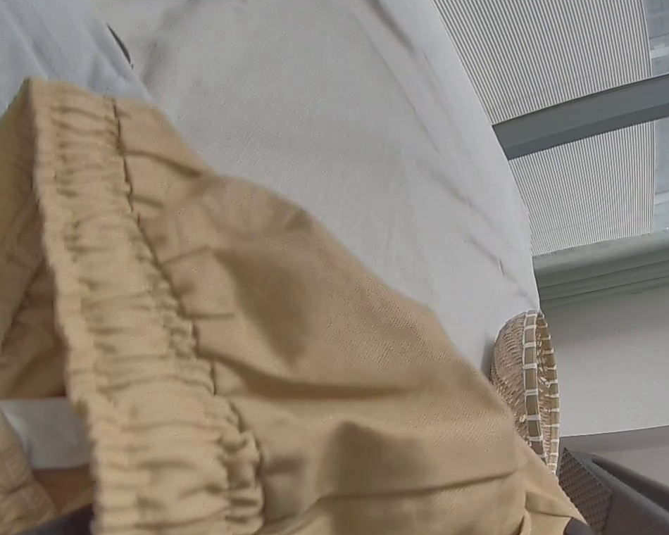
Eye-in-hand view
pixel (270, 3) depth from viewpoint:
10 inches
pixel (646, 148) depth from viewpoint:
43 inches
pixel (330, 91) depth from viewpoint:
12 inches
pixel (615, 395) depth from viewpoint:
58 inches
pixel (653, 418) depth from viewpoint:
52 inches
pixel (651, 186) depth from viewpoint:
48 inches
